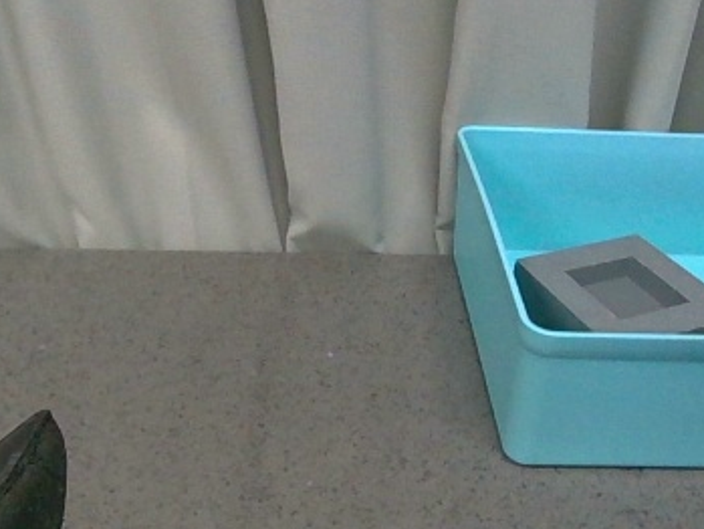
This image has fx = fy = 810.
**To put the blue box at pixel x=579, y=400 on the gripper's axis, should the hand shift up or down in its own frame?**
To aim directly at the blue box at pixel x=579, y=400, the end effector must shift, in its own frame, down.

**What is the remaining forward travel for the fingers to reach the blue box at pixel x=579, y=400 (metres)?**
Close to 0.248 metres.

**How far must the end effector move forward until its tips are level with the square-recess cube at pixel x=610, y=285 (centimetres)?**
Approx. 32.9 centimetres.

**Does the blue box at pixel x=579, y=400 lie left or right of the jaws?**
Hmm, right.

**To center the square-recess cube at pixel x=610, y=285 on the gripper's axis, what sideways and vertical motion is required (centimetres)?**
It's 16.3 centimetres right and 17.0 centimetres down in the gripper's frame.

